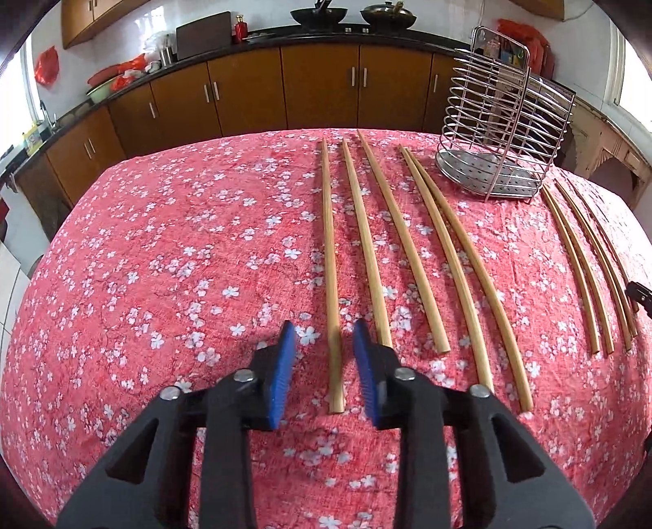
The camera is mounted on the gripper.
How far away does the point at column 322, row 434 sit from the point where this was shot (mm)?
about 96 mm
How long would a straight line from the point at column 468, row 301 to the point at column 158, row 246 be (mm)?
about 226 mm
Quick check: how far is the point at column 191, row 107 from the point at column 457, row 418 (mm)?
about 1538 mm
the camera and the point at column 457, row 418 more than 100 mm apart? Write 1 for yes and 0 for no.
0
